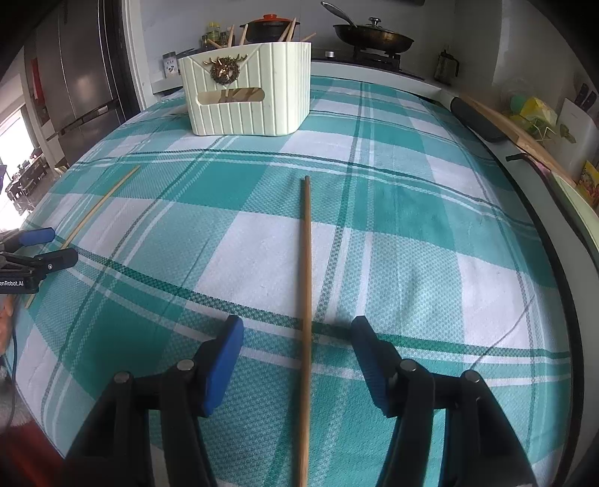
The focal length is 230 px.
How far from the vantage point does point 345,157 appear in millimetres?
231

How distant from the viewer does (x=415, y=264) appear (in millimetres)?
146

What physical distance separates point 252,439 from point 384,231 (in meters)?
0.161

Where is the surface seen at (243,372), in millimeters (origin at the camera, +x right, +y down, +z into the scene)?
(-27, 59, 108)

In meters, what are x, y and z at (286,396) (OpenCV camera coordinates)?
(-0.005, 0.069, 0.101)

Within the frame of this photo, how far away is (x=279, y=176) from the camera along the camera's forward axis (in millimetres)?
206

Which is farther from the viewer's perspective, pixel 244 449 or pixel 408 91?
pixel 408 91

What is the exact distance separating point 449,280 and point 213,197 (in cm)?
20.2

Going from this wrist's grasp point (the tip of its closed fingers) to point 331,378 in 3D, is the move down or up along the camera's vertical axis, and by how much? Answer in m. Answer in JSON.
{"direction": "down", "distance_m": 0.025}

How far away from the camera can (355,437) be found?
0.281 feet

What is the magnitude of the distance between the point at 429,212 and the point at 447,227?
0.021m

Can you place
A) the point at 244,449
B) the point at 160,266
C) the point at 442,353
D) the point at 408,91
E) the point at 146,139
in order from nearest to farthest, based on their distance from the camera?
the point at 244,449 → the point at 442,353 → the point at 160,266 → the point at 146,139 → the point at 408,91

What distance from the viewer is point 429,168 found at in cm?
22.6

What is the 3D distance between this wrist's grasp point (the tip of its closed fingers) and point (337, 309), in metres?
0.025

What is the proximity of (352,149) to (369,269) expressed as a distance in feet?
0.547

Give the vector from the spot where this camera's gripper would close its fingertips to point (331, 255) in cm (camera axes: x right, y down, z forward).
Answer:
(2.3, -3.9, 2.3)

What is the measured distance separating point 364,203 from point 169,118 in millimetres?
438

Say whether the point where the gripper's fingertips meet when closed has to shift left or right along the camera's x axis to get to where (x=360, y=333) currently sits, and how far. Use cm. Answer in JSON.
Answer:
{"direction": "right", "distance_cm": 3.0}

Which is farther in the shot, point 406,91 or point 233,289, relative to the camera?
point 406,91

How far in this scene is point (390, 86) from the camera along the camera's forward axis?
505 millimetres

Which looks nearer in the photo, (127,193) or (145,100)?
(127,193)

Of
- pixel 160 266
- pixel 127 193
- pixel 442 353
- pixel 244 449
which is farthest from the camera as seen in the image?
pixel 127 193

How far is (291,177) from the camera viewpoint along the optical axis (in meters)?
0.205

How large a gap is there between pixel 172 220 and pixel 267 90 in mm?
179

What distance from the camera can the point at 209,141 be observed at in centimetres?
26.3

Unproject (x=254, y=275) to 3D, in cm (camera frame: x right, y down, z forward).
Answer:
(-2.6, 1.1, 14.3)

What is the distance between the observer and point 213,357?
8.1 cm
